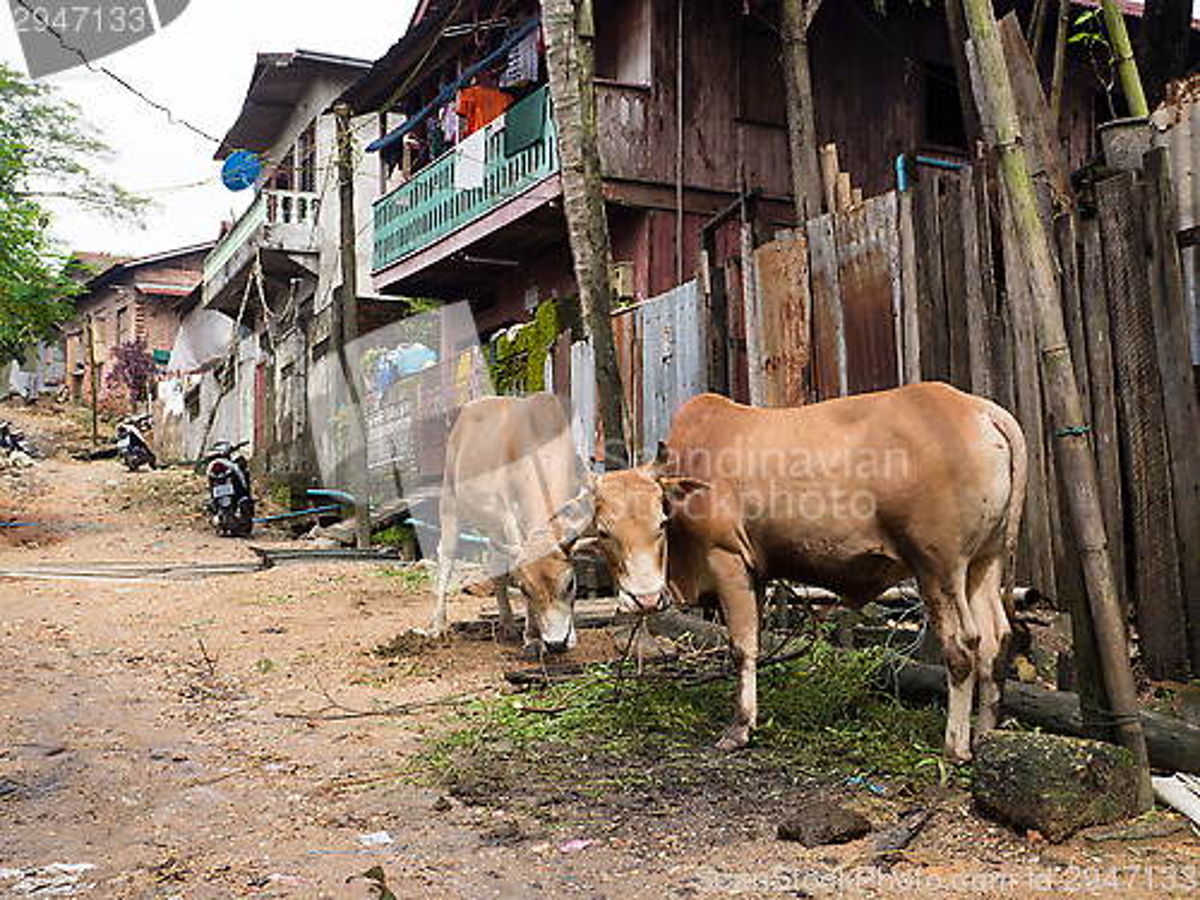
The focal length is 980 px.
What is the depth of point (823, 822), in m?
3.398
